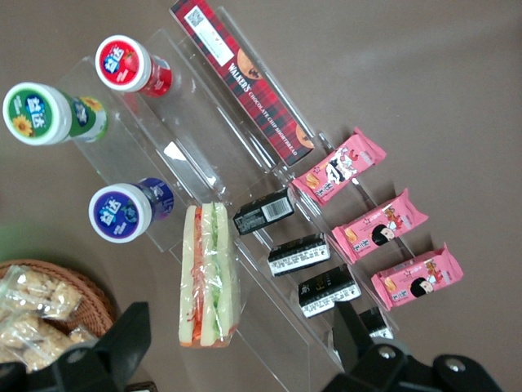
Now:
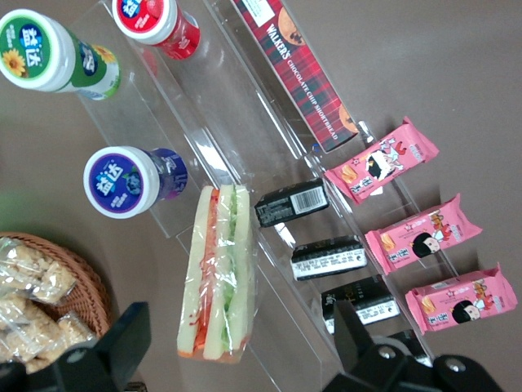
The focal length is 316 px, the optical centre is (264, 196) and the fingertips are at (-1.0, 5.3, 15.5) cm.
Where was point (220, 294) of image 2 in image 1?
[209, 295]
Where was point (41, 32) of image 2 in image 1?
[42, 100]
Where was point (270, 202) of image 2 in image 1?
[245, 214]
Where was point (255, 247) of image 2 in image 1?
[236, 253]
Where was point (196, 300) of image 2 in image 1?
[191, 301]
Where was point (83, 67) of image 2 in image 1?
[78, 120]
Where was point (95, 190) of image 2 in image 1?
[99, 222]
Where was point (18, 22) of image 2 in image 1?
[23, 93]
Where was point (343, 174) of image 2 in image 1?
[307, 181]
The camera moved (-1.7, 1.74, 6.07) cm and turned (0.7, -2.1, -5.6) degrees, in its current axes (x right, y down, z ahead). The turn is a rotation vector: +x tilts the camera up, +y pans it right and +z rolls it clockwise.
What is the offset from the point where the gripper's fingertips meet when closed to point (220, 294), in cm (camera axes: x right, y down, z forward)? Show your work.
Match in image 1: (209, 295)
Lens distortion: small
Corrected for the turn = (209, 295) rotated by (-0.7, 2.1, 5.6) degrees = (211, 293)
Disparity in x = 211 - 220 = -9 px, too small to triangulate
Depth by eye ≈ 23.8 cm
Right of the camera = (x - centre x) · depth / focal length = (220 - 264) · 23.8 / 316 = -3.3 cm
Down from the camera = (y - centre y) · depth / focal length = (294 - 196) · 23.8 / 316 = 7.4 cm
From the fingertips = (right, down, depth) - fingertips = (-3.3, 7.4, 23.8) - (-1.0, 5.3, 15.5) = (-2.3, 2.1, 8.3) cm
Would closing now pinch that exact spot? no
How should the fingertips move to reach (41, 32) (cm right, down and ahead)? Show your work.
Match in image 1: (42, 100)
Lens distortion: small
Corrected for the turn = (42, 100) rotated by (-0.7, 2.1, 5.6) degrees = (70, 86)
Disparity in y = 86 - 32 = 54 px
Pixels from centre = 86 - 196 = -110 px
Depth = (focal length · move down - pixels from centre · move ahead) / disparity = (316 · 1.74 - (-110) · 6.07) / 54 = (549.84 - (-667.7)) / 54 = 1217.54 / 54 = 22.5 cm
Right of the camera ≈ -16.1 cm
Down from the camera ≈ -11.8 cm
From the fingertips = (right, down, depth) - fingertips = (-16.1, -11.8, 22.5) - (-1.0, 5.3, 15.5) = (-15.1, -17.1, 7.0) cm
Would closing now pinch that exact spot? no
